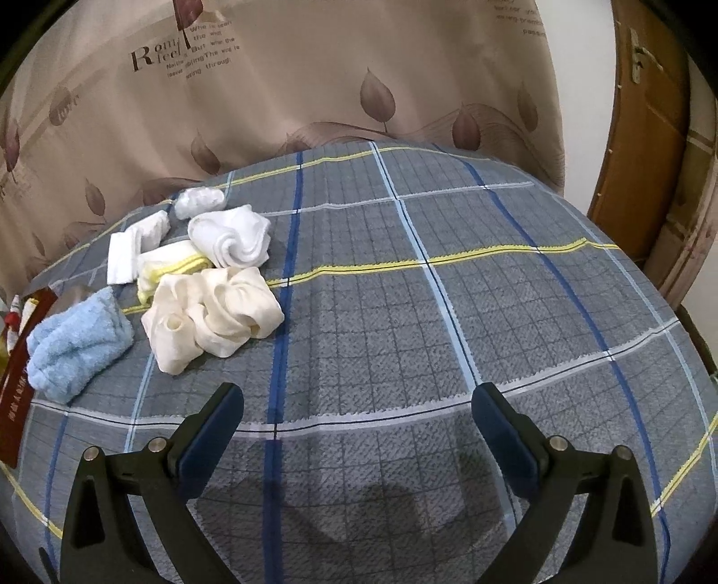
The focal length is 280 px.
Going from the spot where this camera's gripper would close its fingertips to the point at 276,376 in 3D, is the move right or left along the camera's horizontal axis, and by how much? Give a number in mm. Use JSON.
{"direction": "left", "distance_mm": 46}

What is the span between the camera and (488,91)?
1.033 feet

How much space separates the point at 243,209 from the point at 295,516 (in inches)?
8.52

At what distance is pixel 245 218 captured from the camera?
0.636 ft

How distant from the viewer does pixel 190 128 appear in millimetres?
293

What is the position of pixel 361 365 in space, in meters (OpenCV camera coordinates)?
(0.002, 0.032, 0.145)

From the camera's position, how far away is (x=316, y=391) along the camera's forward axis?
135mm

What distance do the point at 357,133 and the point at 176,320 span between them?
1.244 ft

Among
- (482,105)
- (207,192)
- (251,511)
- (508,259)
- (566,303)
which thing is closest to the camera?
(251,511)

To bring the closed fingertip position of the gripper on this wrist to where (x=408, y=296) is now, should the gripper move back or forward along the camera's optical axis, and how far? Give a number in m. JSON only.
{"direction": "forward", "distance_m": 0.047}

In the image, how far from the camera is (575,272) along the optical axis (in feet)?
0.572

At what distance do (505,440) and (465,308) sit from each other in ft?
0.340

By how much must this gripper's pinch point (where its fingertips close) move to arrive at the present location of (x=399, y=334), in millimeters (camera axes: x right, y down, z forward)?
(23, -20, 27)

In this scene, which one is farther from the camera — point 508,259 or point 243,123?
point 243,123

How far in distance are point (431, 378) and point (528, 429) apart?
0.070 m

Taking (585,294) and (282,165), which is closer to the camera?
(585,294)

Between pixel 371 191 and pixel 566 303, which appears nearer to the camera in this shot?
pixel 566 303

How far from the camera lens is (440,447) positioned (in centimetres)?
10.9

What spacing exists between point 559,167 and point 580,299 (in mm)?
318

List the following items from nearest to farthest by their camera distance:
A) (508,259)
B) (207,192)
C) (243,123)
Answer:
1. (508,259)
2. (207,192)
3. (243,123)

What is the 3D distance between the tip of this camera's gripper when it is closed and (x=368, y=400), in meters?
0.011

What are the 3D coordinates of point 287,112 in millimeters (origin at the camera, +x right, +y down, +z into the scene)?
(-101, -282, 321)

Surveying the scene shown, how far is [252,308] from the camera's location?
14.6 cm

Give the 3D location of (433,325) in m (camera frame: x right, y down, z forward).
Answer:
(0.045, 0.012, 0.158)

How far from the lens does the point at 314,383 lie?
13.9 centimetres

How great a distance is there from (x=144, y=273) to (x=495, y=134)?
1.783 ft

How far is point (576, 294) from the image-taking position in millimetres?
160
